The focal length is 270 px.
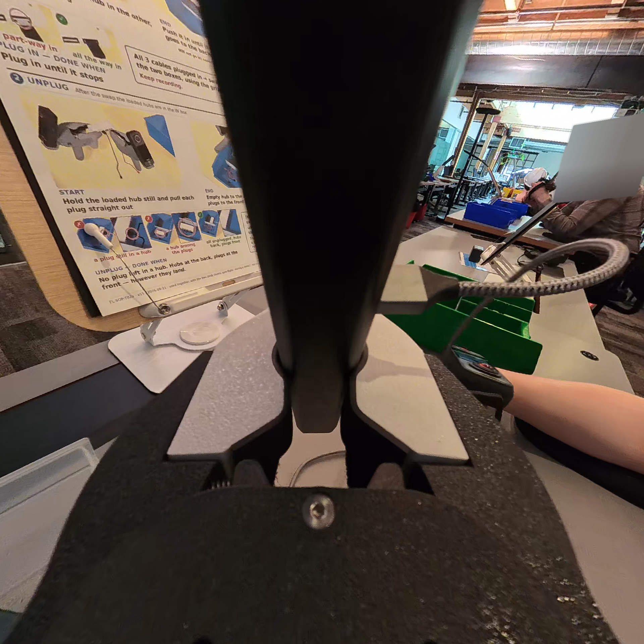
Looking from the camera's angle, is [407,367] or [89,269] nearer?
[407,367]

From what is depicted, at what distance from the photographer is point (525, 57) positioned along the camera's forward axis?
440.9 centimetres

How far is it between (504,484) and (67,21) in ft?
1.304

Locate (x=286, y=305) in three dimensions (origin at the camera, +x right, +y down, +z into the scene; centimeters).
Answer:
(-0.8, -0.4, 5.8)

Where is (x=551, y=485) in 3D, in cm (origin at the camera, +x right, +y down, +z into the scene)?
(29.0, 20.6, 34.1)

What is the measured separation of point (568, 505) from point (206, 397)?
453 mm

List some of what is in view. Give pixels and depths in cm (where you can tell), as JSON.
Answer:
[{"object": "seated person", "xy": [592, 216], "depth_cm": 160.7}, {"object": "clear container", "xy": [45, 470]}, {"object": "instruction board", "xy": [122, 174], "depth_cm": 25.3}, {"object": "forearm", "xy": [575, 414], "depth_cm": 35.2}, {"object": "long black hub", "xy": [331, 174], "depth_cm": 3.7}, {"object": "white stand", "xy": [157, 359], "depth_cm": 40.3}]

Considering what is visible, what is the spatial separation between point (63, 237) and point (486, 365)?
376 mm

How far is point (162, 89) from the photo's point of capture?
0.889ft

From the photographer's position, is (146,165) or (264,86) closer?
(264,86)

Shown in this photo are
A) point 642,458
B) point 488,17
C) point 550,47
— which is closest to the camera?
point 642,458

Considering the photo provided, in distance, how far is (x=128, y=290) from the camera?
0.863ft

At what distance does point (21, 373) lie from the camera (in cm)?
35.0

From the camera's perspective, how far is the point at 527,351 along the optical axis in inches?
17.46

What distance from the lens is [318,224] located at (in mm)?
43

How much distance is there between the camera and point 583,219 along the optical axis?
1.626 m

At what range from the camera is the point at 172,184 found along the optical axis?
0.945 ft

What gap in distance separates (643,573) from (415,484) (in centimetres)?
43.0
